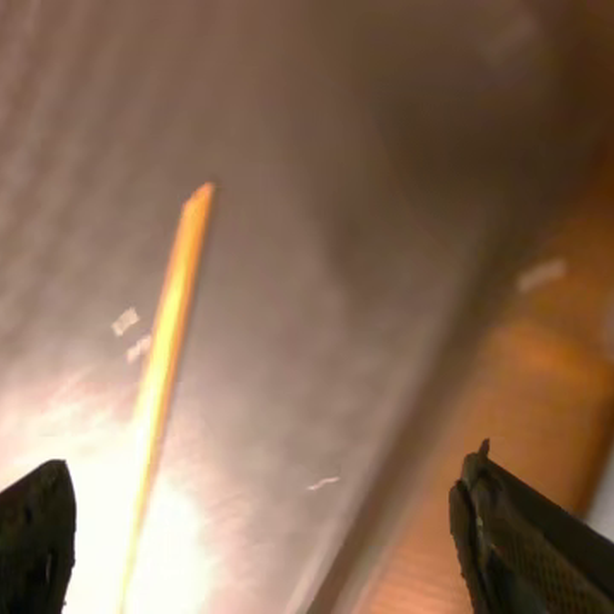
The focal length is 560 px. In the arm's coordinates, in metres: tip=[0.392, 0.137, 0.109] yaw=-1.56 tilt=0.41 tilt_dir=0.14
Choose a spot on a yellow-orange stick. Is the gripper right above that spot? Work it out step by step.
Yellow-orange stick: pixel (159, 376)
Spot straight below the gripper: (272, 389)
Offset right in the image ≈ -0.043 m
Offset up in the image ≈ 0.004 m
Image right, in the arm's axes = (cos(yaw), sin(yaw)) = (cos(-1.56), sin(-1.56)) = (0.011, -1.000)
Image up, in the arm's axes = (-sin(yaw), cos(yaw)) = (1.000, 0.011)
Move = offset right × image right + offset up × image up = -0.043 × (0.011, -1.000) + 0.004 × (1.000, 0.011) = (0.004, 0.043) m
New position = tip + move = (0.392, 0.137) + (0.004, 0.043) = (0.396, 0.180) m
Length of the move = √(0.004² + 0.043²) = 0.043 m
Lined up (within 0.02 m)? 0.043 ≥ 0.02, so no
